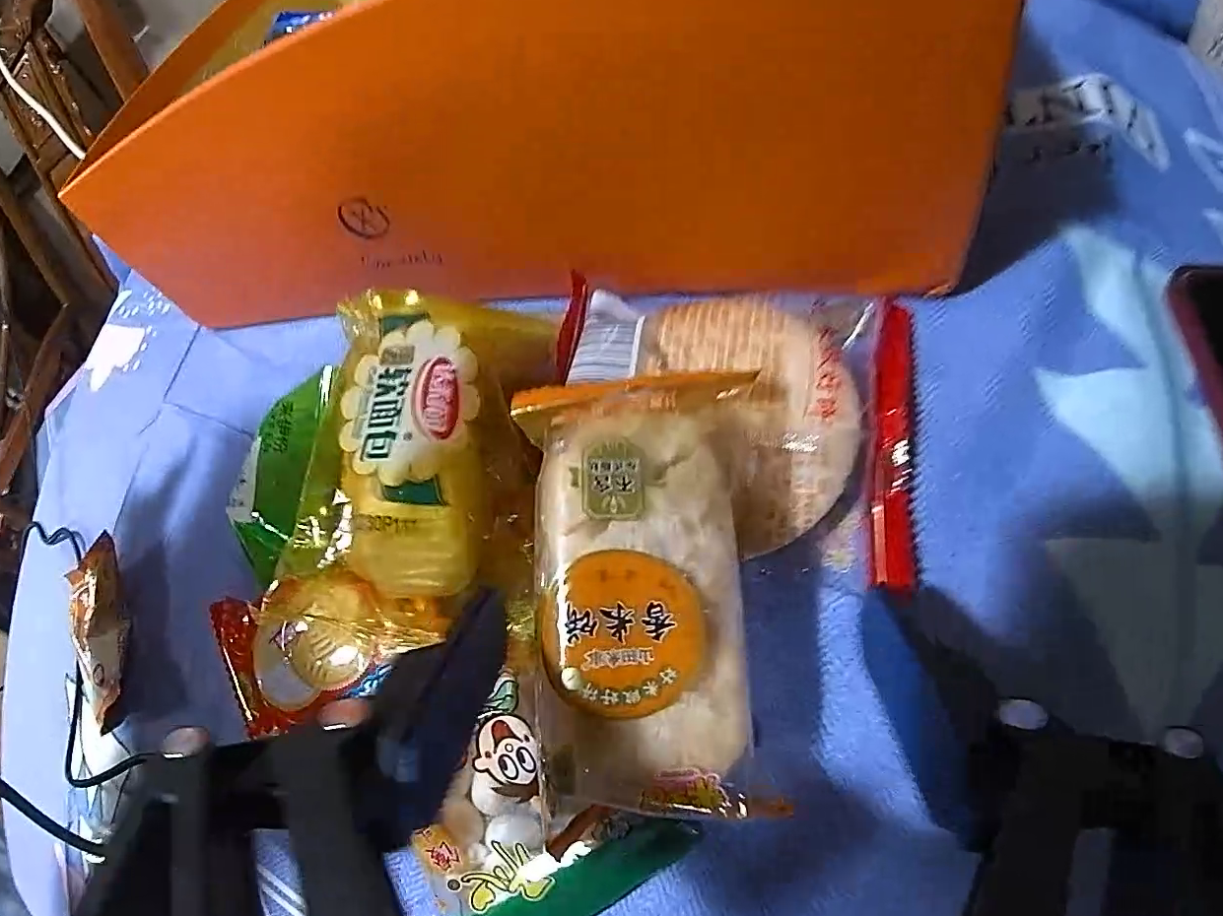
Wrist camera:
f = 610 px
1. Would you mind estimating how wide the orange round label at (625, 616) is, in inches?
1.2 in
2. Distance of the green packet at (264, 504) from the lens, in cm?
13.9 cm
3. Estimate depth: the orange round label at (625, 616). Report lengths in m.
0.110 m
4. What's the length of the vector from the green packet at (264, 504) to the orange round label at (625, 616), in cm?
11.1 cm
